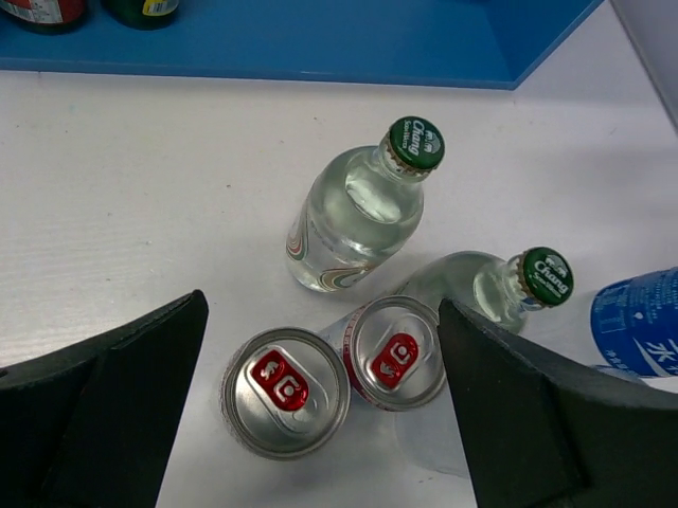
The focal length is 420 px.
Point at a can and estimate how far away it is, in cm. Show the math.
Pixel: (286, 386)
Endpoints: (238, 440), (330, 347)
Apparent span = √((330 - 238)² + (440 - 347)²) = 131 px
Actual span ≈ 5.0 cm
Depth = focal length × actual span / apparent span = 420 × 5.0 / 131 = 16.0 cm
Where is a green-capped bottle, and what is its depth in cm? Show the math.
Pixel: (363, 205)
Endpoints: (325, 168), (407, 238)
Apparent span = √((407 - 325)² + (238 - 168)²) = 108 px
Actual span ≈ 5.8 cm
Depth = focal length × actual span / apparent span = 420 × 5.8 / 108 = 22.6 cm
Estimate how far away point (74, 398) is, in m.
0.076
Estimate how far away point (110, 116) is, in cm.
31.7
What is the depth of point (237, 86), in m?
0.361
